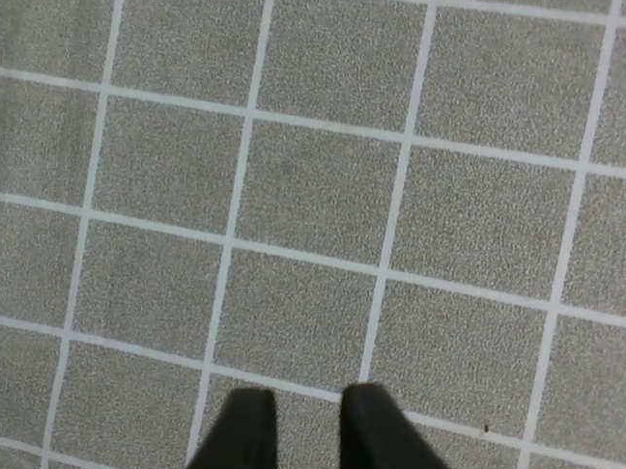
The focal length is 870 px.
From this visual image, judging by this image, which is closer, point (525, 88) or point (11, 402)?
point (525, 88)

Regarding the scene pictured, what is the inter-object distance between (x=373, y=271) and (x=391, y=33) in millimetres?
70

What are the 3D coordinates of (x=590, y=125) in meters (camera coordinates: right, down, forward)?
(0.077, -0.030, 0.248)

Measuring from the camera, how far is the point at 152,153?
10.80 inches

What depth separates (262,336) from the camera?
0.270m

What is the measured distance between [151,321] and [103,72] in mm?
81

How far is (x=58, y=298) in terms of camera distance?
0.928 feet

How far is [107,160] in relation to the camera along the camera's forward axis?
0.277 m

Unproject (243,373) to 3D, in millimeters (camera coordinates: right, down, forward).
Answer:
(-21, 43, 271)

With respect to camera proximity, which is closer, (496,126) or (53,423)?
(496,126)

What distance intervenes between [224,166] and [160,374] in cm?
7.0

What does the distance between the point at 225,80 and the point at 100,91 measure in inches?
1.64

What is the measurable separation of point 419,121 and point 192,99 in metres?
0.070

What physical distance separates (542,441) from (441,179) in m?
0.080

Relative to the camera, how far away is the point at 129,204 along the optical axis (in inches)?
10.88

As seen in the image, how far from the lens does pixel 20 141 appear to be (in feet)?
0.929

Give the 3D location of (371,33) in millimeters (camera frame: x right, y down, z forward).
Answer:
(17, -59, 259)

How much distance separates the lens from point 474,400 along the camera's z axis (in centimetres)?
25.8

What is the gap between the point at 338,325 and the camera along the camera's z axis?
0.265 meters

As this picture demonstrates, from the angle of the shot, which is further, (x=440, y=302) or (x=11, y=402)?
(x=11, y=402)

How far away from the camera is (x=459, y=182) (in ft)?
0.839
